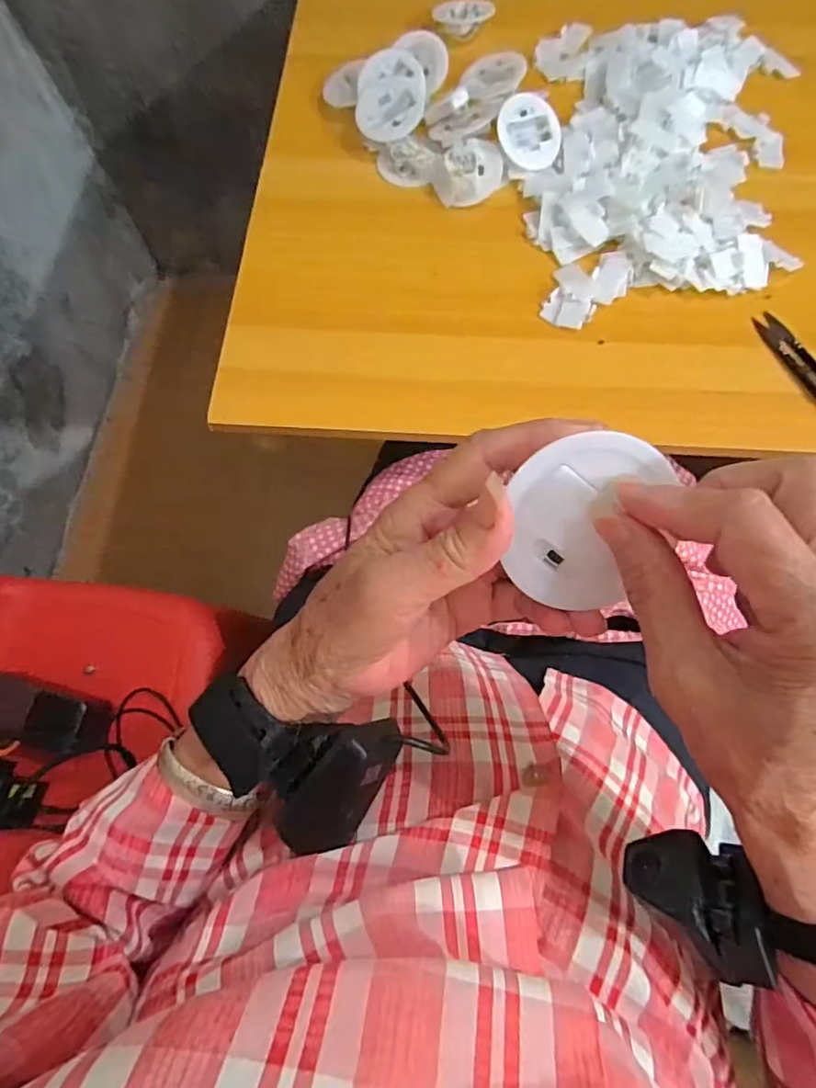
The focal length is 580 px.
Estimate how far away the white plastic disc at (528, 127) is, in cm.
56.1
